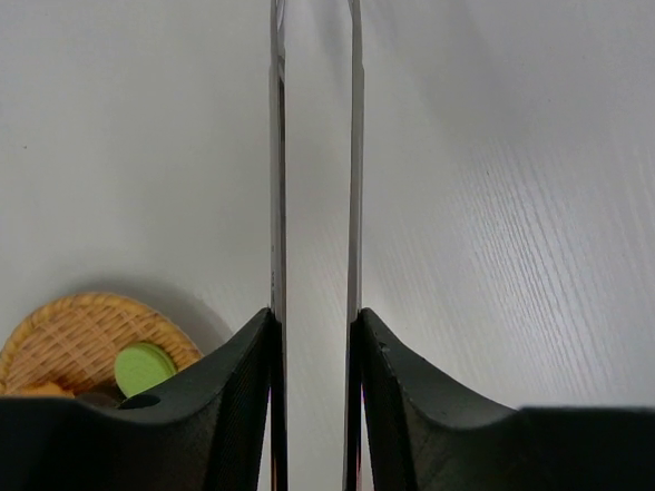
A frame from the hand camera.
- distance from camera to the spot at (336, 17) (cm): 25.1
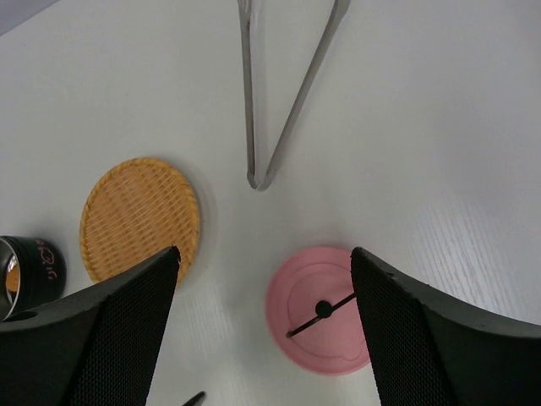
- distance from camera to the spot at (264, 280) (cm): 36.0
